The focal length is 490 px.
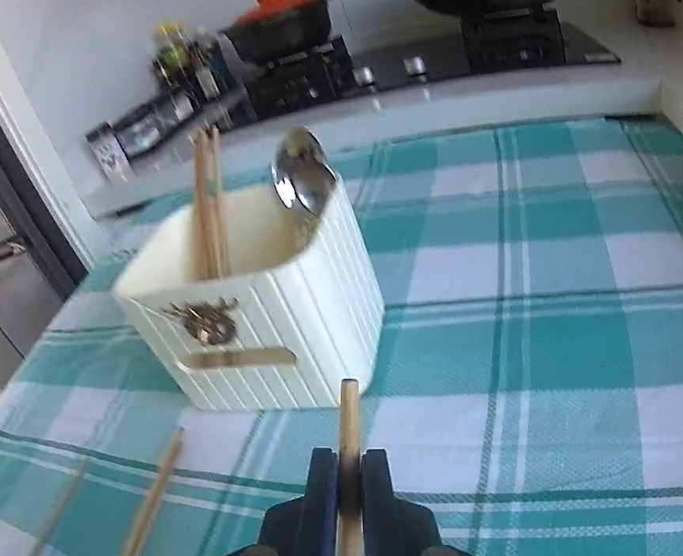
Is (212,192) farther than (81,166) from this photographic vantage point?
No

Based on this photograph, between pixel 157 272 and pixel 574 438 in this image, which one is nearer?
pixel 574 438

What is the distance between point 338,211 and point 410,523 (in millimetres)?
259

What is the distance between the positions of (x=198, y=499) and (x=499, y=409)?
219mm

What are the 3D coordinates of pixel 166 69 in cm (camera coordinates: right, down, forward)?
(-44.1, -54.2, 110.1)

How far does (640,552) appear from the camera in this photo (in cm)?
18.8

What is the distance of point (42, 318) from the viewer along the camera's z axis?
108.8 centimetres

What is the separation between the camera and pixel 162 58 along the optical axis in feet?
3.577

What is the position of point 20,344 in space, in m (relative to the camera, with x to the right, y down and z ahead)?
(-0.970, 0.172, 1.220)

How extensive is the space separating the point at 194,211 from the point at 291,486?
23.9 cm

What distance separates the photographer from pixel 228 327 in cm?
30.2

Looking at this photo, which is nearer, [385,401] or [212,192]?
[385,401]

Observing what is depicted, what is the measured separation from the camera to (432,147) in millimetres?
636

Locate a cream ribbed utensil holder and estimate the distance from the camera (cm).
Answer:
(253,309), 29.0 cm

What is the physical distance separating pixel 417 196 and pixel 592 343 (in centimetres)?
29.1

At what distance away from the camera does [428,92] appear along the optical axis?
0.681m

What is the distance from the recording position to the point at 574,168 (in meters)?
0.501

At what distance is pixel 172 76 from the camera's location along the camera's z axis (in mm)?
1113
